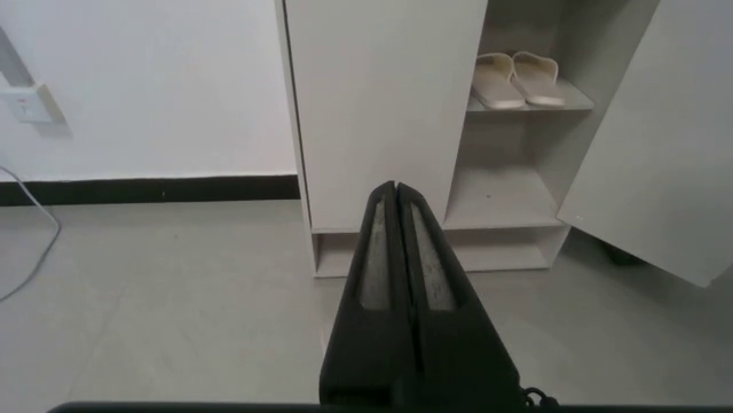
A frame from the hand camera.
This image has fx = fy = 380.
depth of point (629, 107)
24.7 inches
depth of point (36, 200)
40.4 inches
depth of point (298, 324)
32.0 inches
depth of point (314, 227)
30.3 inches
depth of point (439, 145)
26.2 inches
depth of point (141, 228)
39.5 inches
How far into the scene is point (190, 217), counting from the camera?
40.6 inches
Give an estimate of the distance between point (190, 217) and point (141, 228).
5.0 inches
